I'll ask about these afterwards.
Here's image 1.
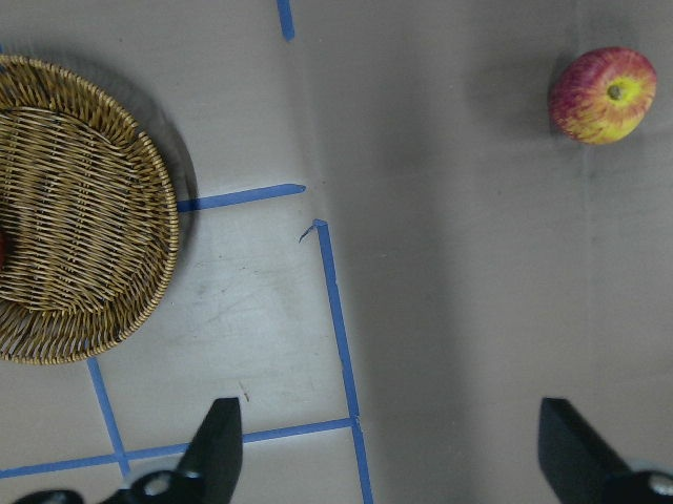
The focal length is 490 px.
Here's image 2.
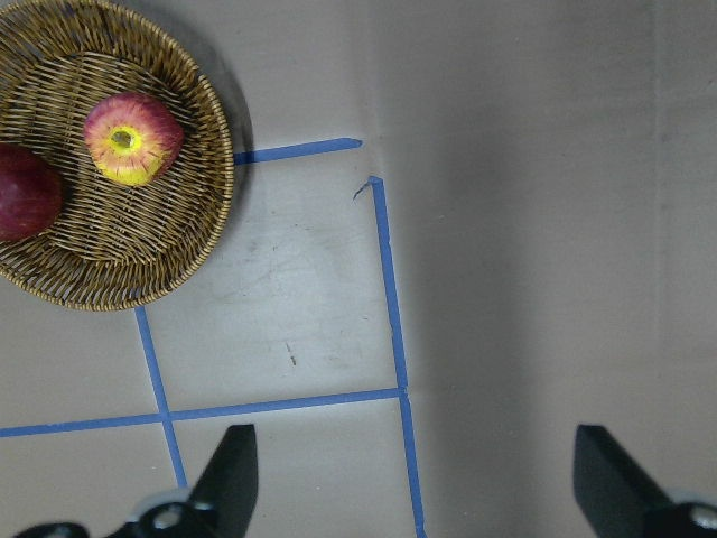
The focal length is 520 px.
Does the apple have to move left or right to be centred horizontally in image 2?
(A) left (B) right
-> B
